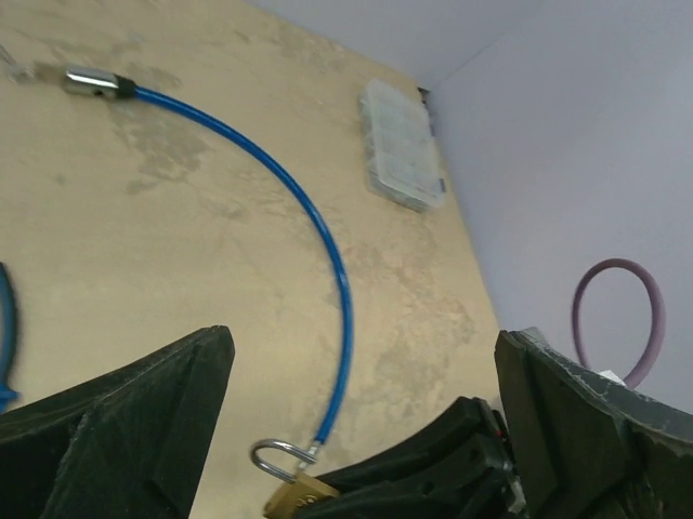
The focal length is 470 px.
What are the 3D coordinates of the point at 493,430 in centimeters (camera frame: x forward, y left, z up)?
(26.7, -8.7, -10.1)

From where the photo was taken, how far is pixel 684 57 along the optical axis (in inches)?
24.44

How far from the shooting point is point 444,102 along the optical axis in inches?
37.64

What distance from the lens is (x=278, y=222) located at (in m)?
0.566

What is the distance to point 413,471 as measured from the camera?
0.274 metres

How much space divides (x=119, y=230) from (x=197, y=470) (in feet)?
1.197

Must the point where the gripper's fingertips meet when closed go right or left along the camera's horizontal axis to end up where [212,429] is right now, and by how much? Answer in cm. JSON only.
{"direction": "left", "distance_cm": 4.4}

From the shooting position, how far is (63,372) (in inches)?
14.61

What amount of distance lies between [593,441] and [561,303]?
0.736 metres

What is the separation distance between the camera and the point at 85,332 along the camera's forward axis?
1.283 ft

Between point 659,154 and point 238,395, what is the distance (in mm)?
655

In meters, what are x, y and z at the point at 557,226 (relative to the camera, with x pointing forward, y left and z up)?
(0.753, -0.355, 0.056)

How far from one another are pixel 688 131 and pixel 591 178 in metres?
0.144

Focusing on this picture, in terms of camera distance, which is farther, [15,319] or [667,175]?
[667,175]

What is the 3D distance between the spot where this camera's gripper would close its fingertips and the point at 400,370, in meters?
0.471

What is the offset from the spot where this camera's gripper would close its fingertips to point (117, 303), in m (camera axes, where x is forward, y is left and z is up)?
(0.268, 0.201, -0.012)

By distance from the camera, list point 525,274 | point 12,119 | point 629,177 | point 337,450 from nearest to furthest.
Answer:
point 12,119
point 337,450
point 629,177
point 525,274

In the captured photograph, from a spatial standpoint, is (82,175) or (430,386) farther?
(430,386)

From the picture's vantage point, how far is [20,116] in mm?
425

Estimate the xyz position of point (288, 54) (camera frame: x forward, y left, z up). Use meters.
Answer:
(0.701, 0.084, 0.305)

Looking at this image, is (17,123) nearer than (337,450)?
Yes

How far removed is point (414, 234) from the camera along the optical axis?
2.408ft

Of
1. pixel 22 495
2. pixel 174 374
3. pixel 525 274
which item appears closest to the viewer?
pixel 22 495

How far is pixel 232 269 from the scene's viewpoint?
50.0 cm

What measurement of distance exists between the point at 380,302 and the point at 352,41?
0.474m

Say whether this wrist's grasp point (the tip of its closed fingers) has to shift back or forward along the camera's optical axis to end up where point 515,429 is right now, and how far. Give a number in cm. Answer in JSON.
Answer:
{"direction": "back", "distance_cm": 2.5}

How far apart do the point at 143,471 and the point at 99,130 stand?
0.449 meters
